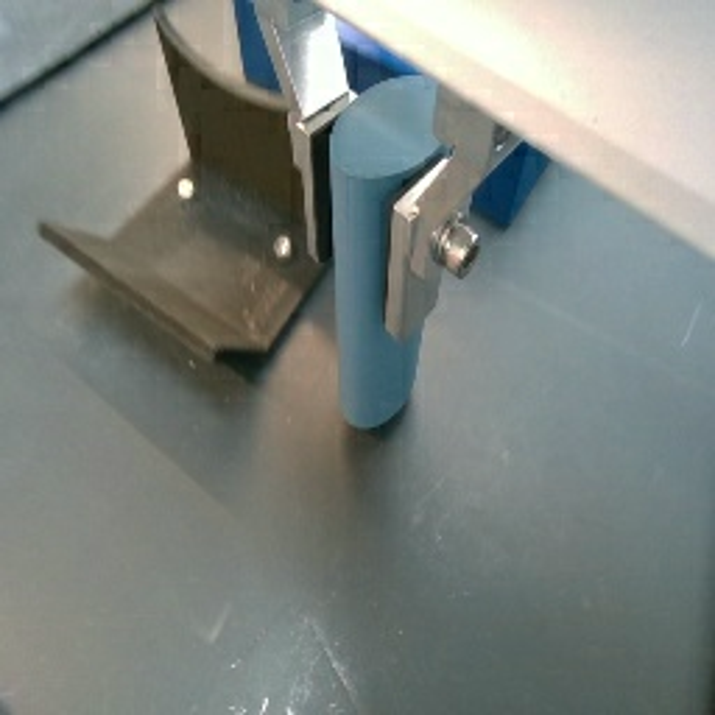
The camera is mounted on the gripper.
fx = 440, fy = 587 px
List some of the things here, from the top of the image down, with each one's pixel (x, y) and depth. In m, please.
blue plastic block: [504, 194], 0.251 m
black curved bracket: [219, 261], 0.247 m

